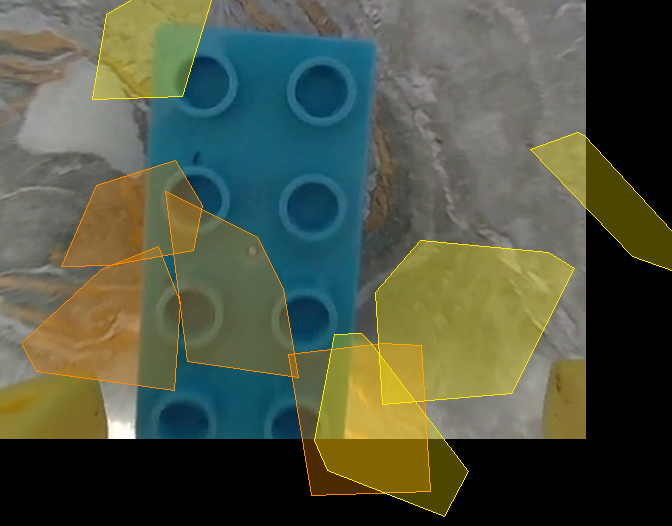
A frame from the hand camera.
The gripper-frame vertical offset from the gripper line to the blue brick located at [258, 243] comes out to 2.2 cm up.
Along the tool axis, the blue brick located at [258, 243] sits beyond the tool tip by 0.7 cm.
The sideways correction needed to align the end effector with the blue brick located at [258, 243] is 0.9 cm to the left.
